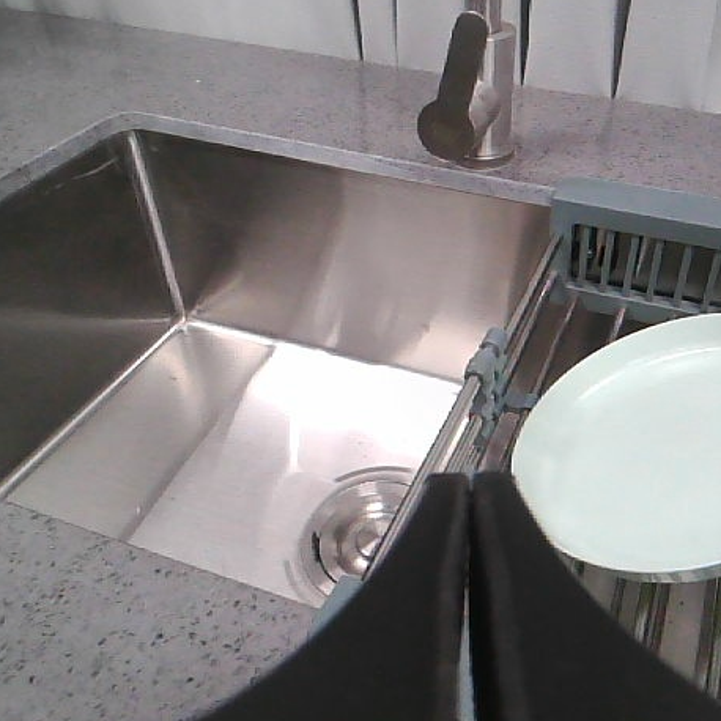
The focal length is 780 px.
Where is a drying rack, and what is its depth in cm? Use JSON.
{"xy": [636, 257], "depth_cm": 53.7}
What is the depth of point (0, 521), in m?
0.31
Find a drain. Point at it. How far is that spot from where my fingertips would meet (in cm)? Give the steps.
Where the fingertips would meet: at (472, 533), depth ≈ 12.0 cm
Drain: at (345, 528), depth ≈ 57.4 cm
Forward = object depth - fingertip depth = 57.4 - 12.0 = 45.4 cm
Right of the fingertips ≈ -9.3 cm
Down from the fingertips ≈ 10.9 cm
Distance = √(forward² + right² + down²) = √(45.4² + (-9.3)² + 10.9²) = 47.6 cm
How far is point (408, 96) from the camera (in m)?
0.67
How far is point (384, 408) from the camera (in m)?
0.66
